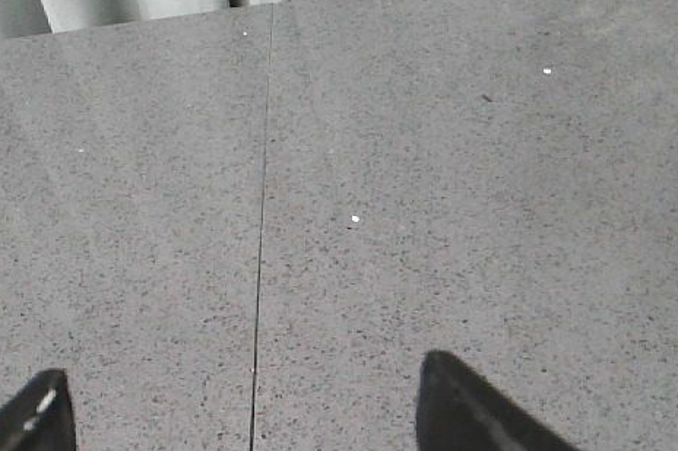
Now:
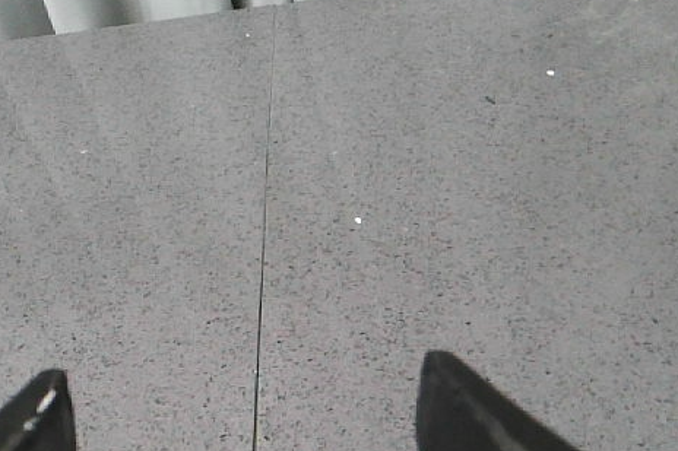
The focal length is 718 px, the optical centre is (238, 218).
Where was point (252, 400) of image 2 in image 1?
[249, 399]
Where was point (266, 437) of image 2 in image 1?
[263, 435]
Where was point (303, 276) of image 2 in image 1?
[300, 275]
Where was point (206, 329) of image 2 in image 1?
[203, 327]
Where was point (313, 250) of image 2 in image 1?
[310, 248]
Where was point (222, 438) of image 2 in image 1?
[220, 436]
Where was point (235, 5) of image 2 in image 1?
[233, 3]
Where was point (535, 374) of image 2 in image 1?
[531, 372]
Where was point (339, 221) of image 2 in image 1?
[336, 219]
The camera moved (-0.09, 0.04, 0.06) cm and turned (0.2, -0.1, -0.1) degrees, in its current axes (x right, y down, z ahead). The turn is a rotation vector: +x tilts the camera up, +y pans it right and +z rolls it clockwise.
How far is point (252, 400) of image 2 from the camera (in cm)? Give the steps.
In image 1: (249, 399)
Lens distortion: small
With the camera's turn undone = (249, 399) rotated by (-0.2, 0.1, 0.1) degrees = (250, 402)
Disparity in x = 250 − 252 = -2 px, too small to triangulate
Estimated depth ≈ 39.7 cm
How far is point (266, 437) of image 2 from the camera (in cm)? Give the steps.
In image 1: (263, 435)
Lens distortion: small
With the camera's turn undone = (263, 435) rotated by (-0.2, 0.1, 0.1) degrees = (264, 438)
Disparity in x = 264 − 266 = -2 px, too small to triangulate
Estimated depth ≈ 38.1 cm
